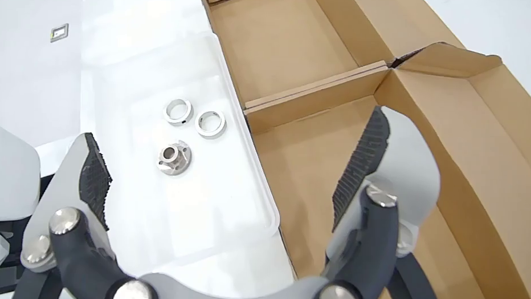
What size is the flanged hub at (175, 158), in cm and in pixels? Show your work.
Physical size: about 5.4 cm
Edge pixels: (161, 171), (189, 146)
Apparent size = sqrt((189 - 161)^2 + (171 - 146)^2) = 38 px
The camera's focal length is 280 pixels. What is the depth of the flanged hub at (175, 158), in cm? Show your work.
Distance = focal length * physical size / apparent size = 280 * 5.4 / 38 = 39.8 cm
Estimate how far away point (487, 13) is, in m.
1.251
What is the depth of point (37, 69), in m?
1.574
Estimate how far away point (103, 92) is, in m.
0.517
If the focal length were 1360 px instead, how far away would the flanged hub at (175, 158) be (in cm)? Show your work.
Distance = focal length * physical size / apparent size = 1360 * 5.4 / 38 = 193.3 cm
